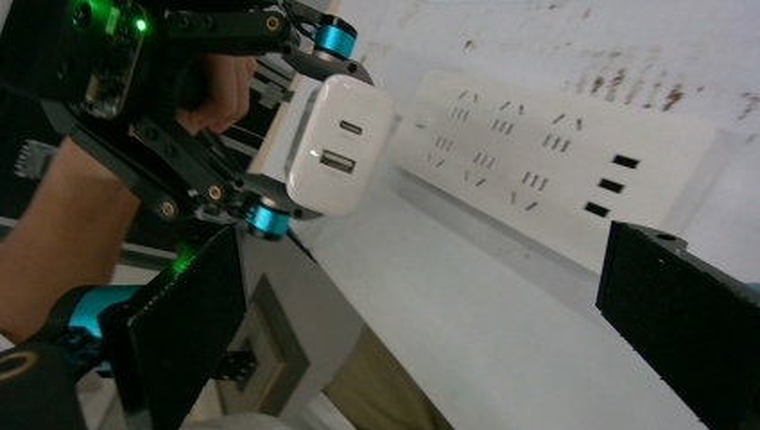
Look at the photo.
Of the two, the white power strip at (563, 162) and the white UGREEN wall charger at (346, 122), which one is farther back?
white power strip
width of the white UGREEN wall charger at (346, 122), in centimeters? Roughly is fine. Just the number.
3
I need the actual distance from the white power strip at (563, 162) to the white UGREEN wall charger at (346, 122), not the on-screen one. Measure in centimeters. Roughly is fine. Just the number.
15
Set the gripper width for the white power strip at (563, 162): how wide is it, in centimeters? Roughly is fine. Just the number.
9
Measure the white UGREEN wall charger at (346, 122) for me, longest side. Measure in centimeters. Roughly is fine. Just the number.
5
